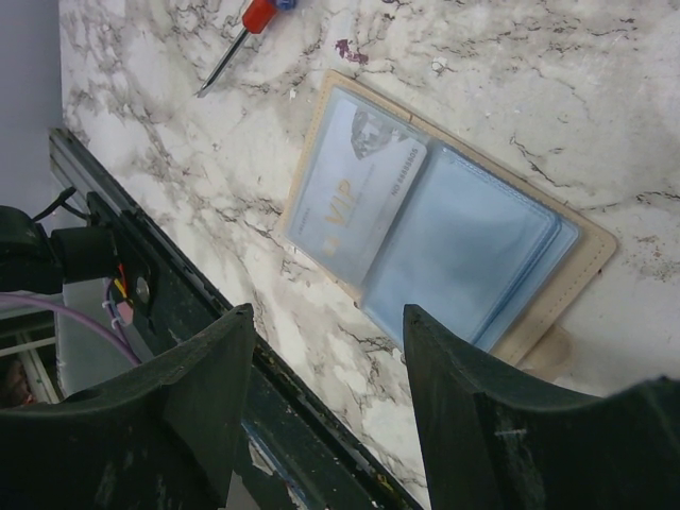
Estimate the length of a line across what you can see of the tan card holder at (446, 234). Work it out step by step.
Actual size ≈ 10.0 cm
Edge pixels: (373, 322), (477, 151)
Apparent size = √((477 - 373)² + (322 - 151)²) = 200 px
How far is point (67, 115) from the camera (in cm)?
57.5
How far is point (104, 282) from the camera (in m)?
0.558
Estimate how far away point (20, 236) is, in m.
0.398
